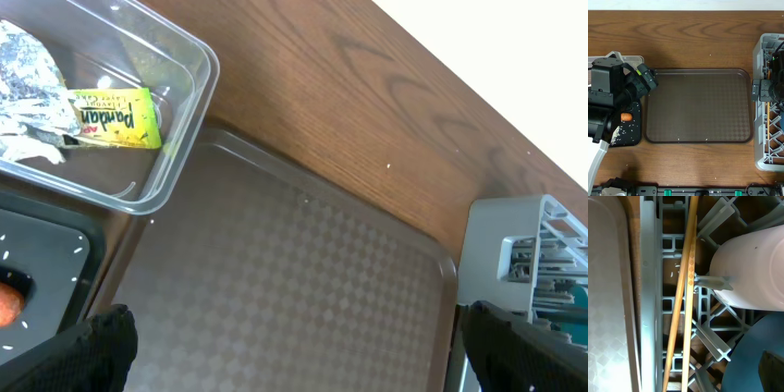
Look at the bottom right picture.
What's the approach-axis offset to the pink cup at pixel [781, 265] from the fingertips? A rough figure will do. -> Still 5 centimetres.
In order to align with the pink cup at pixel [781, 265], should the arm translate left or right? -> right
